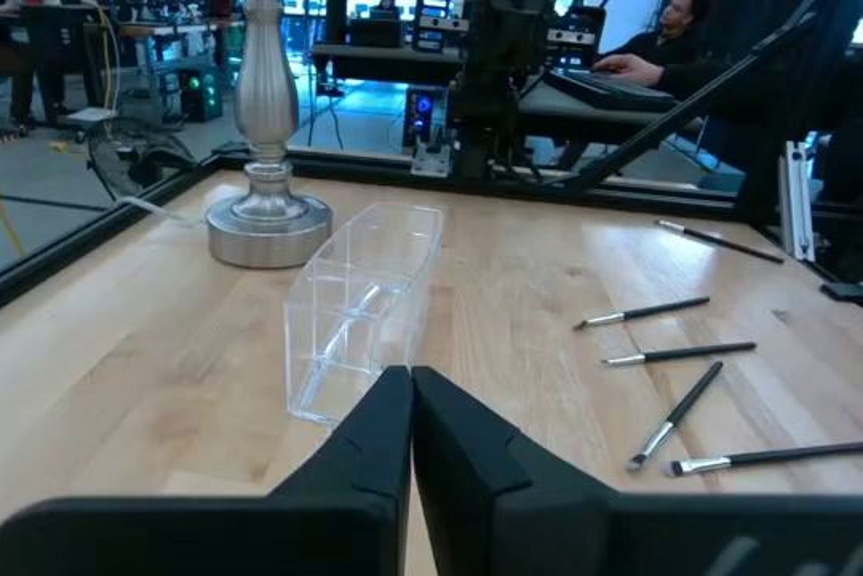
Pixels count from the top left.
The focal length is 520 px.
1. Should a hand pushing the slim black-handled makeup brush at (x=688, y=402) toward the gripper rest on its left side, camera's view?
A) yes B) no
B) no
2. Which side of the silver ferrule at (x=700, y=464) do I nudge, left or right, so it ends up farther from the middle of the image?
A) left B) right
A) left
3. Rotate the picture 90 degrees anticlockwise: which edge, top or bottom, is the slim black-handled makeup brush at (x=688, y=402) now closer to?
A) top B) bottom
A) top
